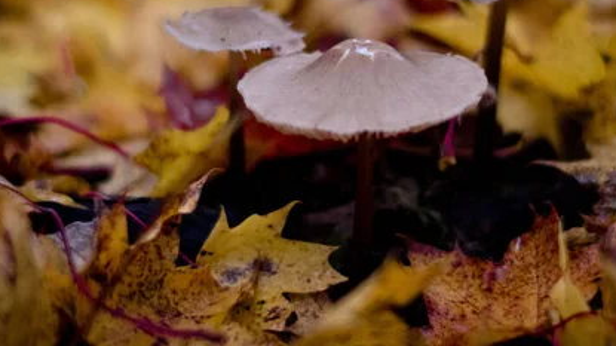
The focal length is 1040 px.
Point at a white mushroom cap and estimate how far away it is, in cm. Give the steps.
Location: (361, 91)
Edges: (242, 97), (486, 85)
Size in pixels = sqrt((486 - 242)^2 + (97 - 85)^2) = 244 px
Actual size: about 3.8 cm
Distance = focal length * actual size / size in pixels = 1040 * 3.8 / 244 = 16.2 cm
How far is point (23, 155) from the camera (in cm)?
20.8
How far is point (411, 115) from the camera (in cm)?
15.8
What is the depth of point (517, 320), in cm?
16.6
